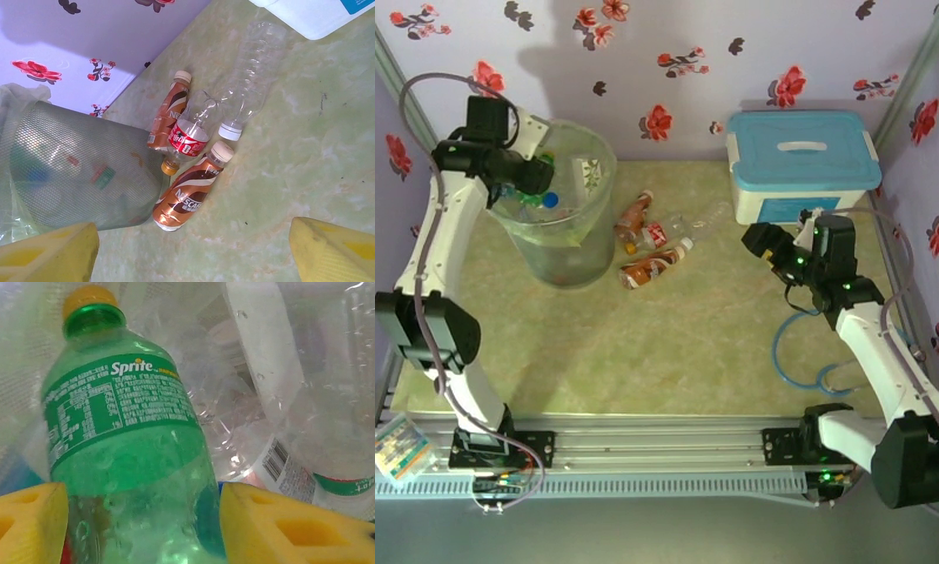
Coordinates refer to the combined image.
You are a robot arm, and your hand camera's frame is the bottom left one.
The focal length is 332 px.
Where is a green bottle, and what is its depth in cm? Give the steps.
Position in the image: (121, 416)
Opposite edges: (49, 444), (200, 426)
Size in the image = √((200 − 49)² + (444 − 426)²) = 152 px
Actual size ≈ 5.4 cm
Distance = focal length × actual size / size in the image = 332 × 5.4 / 152 = 11.8 cm
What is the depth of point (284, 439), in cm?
19.0
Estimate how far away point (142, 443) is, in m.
0.10
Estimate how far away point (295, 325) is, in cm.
12.8
